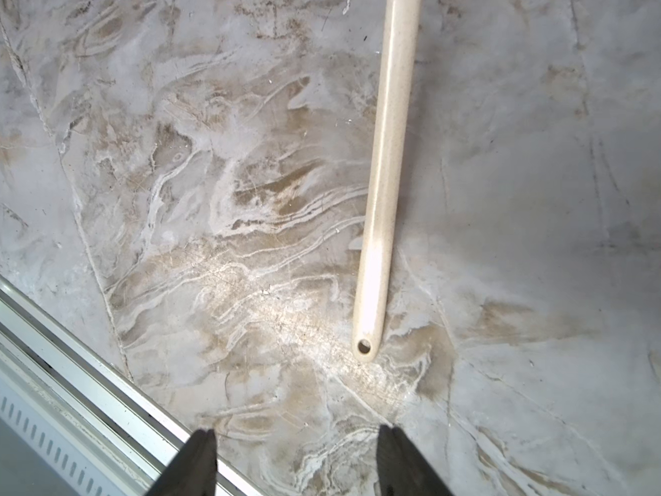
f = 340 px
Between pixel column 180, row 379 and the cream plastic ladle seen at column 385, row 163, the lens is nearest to the cream plastic ladle seen at column 385, row 163.
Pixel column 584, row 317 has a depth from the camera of 193 mm.
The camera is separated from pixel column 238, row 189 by 230 mm.
